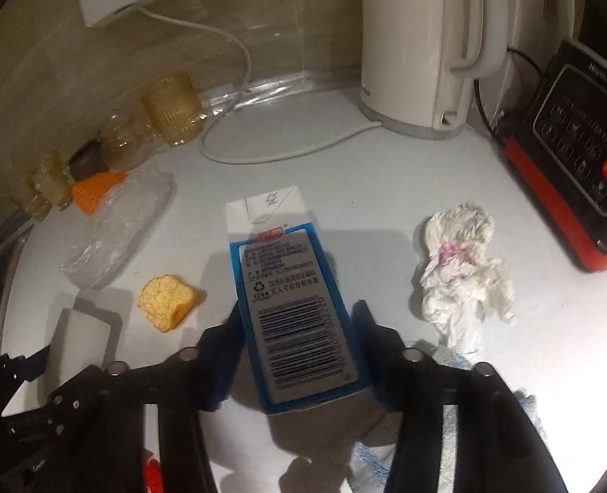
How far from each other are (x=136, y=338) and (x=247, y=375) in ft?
0.314

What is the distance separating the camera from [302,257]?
0.350 feet

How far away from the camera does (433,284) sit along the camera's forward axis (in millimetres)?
141

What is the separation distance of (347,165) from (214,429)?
0.791 ft

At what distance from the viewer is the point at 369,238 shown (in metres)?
0.183

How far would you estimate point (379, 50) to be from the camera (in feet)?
0.660

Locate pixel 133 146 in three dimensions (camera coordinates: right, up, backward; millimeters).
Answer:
(-232, 136, -269)

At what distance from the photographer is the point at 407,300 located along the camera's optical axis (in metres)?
0.153

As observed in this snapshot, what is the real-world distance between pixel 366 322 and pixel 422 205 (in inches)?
5.54

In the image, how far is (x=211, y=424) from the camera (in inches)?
4.71

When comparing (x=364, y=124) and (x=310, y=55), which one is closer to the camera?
(x=364, y=124)

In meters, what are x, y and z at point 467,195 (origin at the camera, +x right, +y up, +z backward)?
(0.153, 0.047, -0.196)

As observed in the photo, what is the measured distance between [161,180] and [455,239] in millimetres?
269

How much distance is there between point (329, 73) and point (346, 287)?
343 millimetres

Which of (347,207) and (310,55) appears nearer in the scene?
(347,207)

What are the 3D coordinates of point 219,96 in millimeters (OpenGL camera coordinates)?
(-125, 224, -316)

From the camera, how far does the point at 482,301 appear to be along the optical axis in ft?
0.412

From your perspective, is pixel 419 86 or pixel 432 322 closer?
pixel 432 322

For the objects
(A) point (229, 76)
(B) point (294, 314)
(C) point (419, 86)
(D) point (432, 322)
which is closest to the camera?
(B) point (294, 314)

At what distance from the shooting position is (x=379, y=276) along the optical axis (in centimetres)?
16.5

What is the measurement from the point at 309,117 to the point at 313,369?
0.295 m

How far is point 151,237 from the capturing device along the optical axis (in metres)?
0.210

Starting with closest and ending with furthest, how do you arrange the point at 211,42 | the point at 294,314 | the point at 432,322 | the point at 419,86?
the point at 294,314
the point at 432,322
the point at 419,86
the point at 211,42
